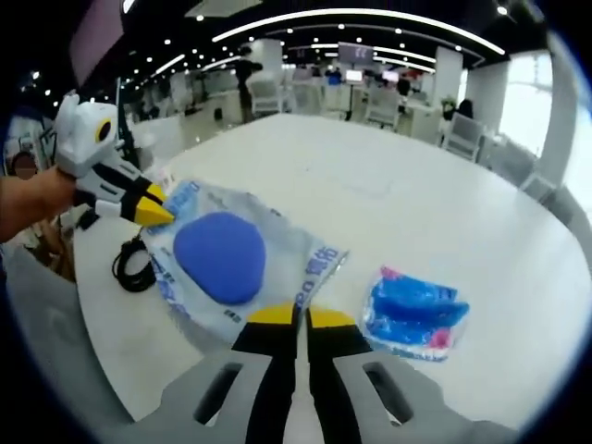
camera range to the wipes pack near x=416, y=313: 18 cm
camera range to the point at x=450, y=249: 28 cm
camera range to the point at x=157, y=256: 16 cm
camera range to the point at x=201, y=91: 380 cm
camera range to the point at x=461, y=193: 42 cm
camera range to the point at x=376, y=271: 26 cm
